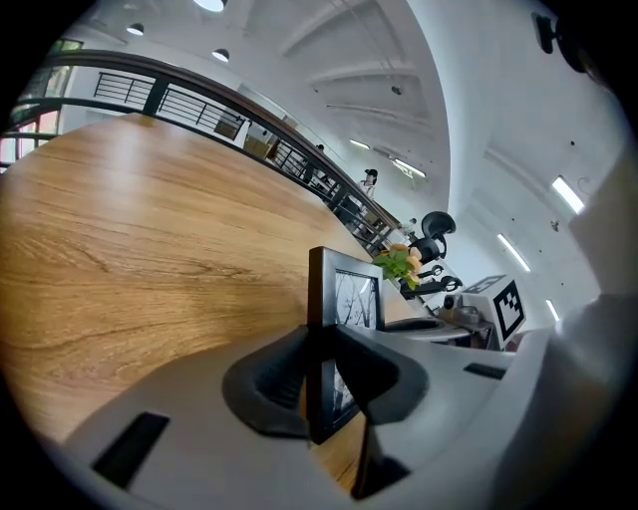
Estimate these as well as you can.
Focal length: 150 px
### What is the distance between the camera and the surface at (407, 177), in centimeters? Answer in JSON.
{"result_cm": 441.2}

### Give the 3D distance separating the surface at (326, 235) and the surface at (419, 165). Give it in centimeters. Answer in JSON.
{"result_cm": 535.2}

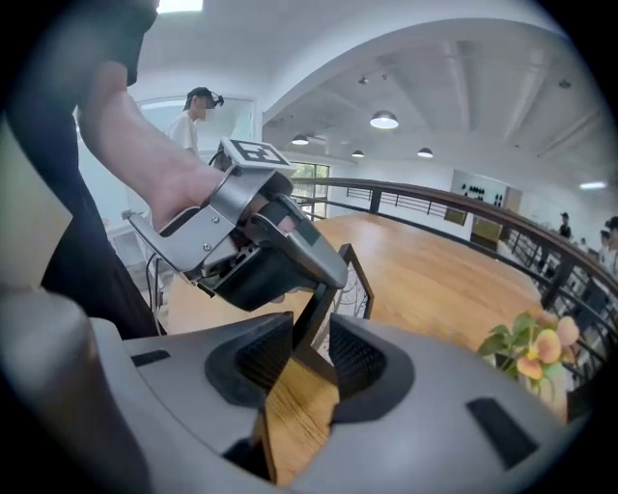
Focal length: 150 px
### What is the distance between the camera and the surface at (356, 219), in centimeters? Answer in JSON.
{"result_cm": 76.3}

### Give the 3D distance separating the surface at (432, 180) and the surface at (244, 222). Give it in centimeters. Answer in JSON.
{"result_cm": 625.4}

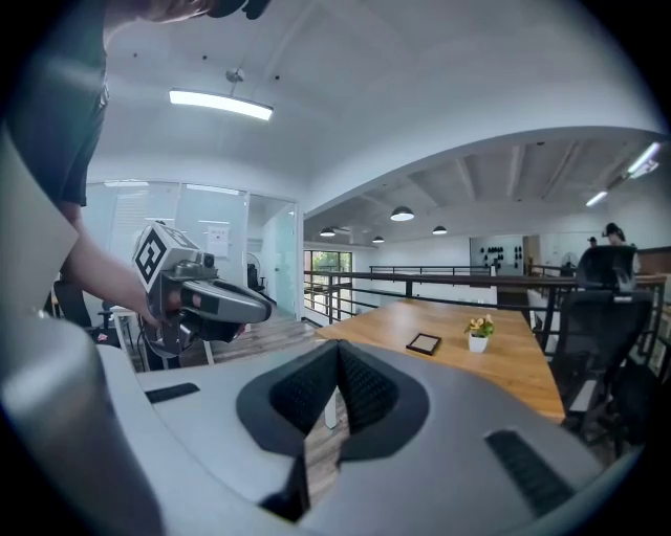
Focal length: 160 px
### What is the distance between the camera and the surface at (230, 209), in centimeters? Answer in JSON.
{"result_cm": 216.6}

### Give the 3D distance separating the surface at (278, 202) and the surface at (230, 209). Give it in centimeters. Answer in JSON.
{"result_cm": 94.0}

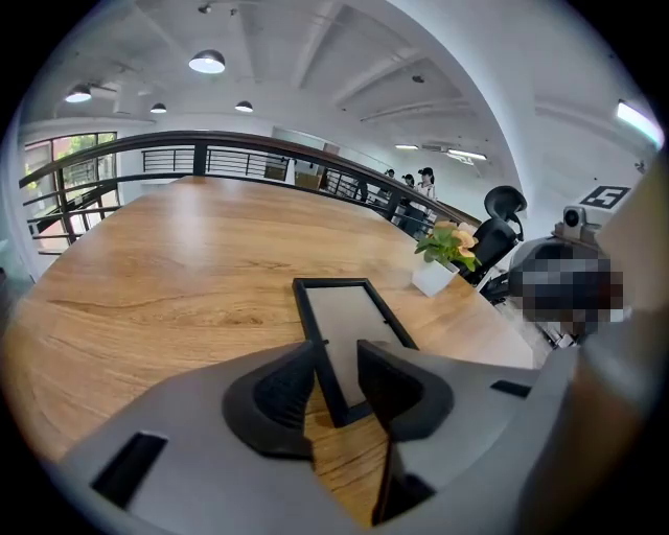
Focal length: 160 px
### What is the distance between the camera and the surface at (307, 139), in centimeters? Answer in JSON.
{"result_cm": 487.6}

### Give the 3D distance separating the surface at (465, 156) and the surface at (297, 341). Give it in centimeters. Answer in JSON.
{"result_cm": 571.9}

